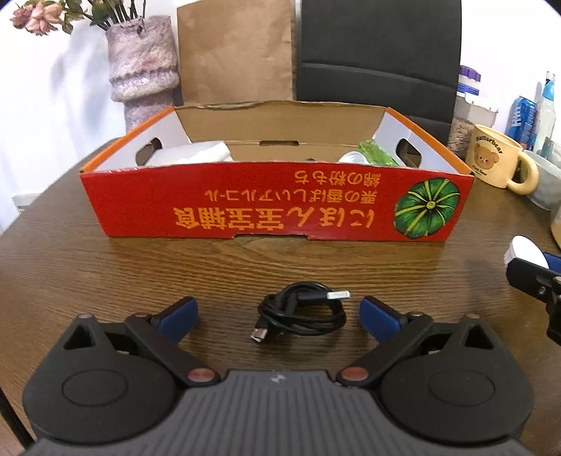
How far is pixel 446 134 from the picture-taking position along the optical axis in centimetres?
34.7

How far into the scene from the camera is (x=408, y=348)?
0.070 metres

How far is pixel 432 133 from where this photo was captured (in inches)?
13.79

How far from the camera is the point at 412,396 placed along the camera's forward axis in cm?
4.7

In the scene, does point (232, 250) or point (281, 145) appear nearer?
point (232, 250)

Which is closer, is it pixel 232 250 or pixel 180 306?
pixel 180 306

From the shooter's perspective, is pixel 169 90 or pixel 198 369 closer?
pixel 198 369

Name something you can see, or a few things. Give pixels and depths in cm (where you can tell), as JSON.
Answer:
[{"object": "red cardboard box", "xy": [273, 210], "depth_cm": 18.8}, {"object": "coiled black USB cable", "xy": [303, 315]}]

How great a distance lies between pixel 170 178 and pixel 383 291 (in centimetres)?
16.8

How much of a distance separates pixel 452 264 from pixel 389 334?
0.429 feet

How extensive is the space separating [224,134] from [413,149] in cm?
26.9

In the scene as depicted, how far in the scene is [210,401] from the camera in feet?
0.160

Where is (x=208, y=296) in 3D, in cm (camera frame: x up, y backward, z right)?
(-4.1, -16.8, -4.7)

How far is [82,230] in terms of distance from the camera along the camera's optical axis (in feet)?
0.740

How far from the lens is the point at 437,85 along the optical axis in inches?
11.86

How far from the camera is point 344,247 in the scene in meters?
0.204

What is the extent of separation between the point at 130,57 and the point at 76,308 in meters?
0.384

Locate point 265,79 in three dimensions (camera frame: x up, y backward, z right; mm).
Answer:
(249, -371, -22)
